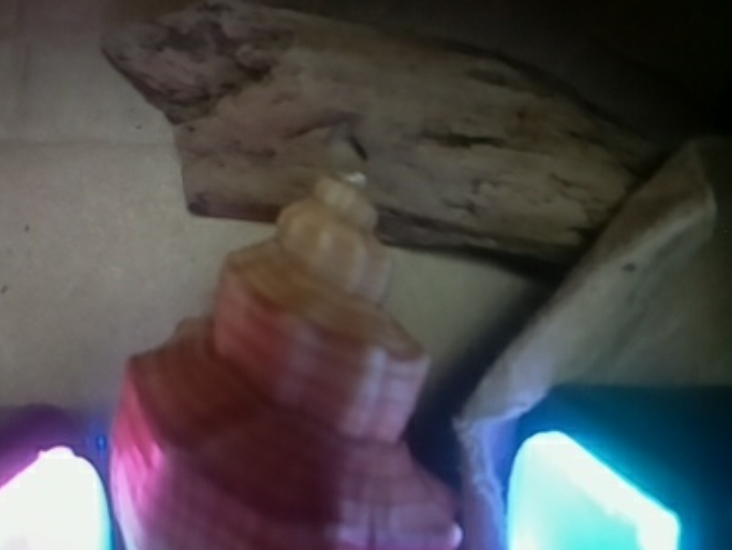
(1) Where along the depth axis is the spot at pixel 61,267, counting from the camera, in centimetres?
Solution: 6.5 cm
(2) Tell me the distance from the viewpoint to the spot at pixel 696,79. I need it in centimetres.
Solution: 7.5 cm
(3) please estimate depth for the spot at pixel 488,130
I need it in centimetres.
Solution: 6.5 cm
(4) Give me the direct distance from the spot at pixel 336,64 to the spot at pixel 61,267. I need it in centimetres.
Solution: 3.8 cm
